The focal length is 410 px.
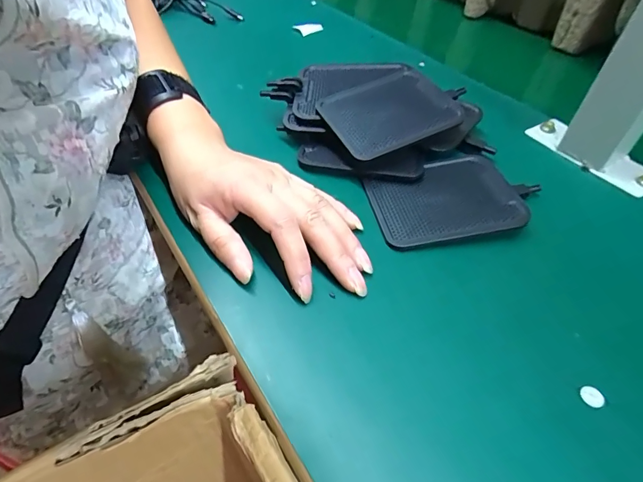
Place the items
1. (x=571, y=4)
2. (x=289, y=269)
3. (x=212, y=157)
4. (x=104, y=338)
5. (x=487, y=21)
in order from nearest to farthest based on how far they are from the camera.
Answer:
(x=289, y=269) → (x=212, y=157) → (x=104, y=338) → (x=571, y=4) → (x=487, y=21)

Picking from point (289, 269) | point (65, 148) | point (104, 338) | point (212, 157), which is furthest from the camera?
point (104, 338)

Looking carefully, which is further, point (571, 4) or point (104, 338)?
point (571, 4)

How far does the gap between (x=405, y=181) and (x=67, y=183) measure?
0.227 meters

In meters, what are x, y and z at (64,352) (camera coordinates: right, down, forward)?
(-0.195, 0.085, 0.291)

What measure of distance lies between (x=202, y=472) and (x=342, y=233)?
15.6 cm

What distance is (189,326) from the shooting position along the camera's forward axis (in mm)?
406

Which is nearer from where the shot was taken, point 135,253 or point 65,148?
point 65,148

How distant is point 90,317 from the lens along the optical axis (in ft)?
0.971

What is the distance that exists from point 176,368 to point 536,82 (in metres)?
0.533

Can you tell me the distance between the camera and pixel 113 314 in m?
0.314

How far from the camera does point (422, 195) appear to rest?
308mm

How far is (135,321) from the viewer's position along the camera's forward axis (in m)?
0.346

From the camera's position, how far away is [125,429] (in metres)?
0.149

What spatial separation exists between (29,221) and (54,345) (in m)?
0.162

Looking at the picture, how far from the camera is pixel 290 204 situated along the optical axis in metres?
0.257

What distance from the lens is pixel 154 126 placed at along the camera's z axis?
0.289 m

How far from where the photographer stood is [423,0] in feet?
2.127

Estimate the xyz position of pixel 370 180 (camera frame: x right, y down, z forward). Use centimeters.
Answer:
(3.7, -4.7, 32.0)

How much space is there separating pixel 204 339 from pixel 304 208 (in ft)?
0.720

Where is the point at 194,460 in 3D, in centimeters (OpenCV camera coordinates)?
(-6.3, 10.8, 19.4)

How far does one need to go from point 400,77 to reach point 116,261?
286 mm

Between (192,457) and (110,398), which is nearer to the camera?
(192,457)
